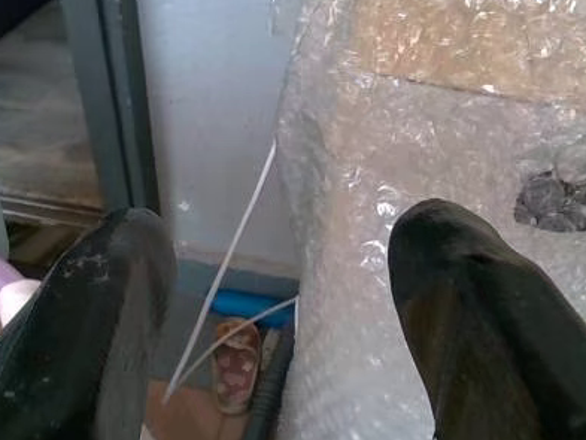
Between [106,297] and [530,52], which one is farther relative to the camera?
[530,52]

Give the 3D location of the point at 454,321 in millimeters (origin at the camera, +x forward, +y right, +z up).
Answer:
(79, 20, -13)

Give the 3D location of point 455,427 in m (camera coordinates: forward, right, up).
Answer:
(0.083, 0.021, -0.027)

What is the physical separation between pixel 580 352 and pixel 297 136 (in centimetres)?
14.2

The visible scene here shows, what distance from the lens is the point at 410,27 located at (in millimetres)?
151

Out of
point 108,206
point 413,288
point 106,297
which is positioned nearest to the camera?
point 106,297

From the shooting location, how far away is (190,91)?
0.826 metres

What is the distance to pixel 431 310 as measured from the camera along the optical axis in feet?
0.287

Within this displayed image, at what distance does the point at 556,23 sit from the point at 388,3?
38 millimetres

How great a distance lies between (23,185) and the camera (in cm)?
100.3

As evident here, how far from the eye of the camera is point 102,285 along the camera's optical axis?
7.1cm

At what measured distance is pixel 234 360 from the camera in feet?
3.138

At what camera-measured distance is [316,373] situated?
0.238m

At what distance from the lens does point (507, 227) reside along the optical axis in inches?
6.53

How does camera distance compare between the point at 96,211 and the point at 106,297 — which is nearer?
the point at 106,297

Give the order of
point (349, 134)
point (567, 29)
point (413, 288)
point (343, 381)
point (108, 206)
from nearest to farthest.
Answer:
1. point (413, 288)
2. point (567, 29)
3. point (349, 134)
4. point (343, 381)
5. point (108, 206)

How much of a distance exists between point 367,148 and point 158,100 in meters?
0.717

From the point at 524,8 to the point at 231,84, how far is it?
0.692 meters

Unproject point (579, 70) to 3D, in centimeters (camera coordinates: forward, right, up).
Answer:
(14.3, 6.5, 3.4)

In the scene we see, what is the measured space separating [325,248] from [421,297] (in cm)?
10.8

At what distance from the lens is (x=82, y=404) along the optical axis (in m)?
0.059

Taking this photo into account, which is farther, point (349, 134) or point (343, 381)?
point (343, 381)
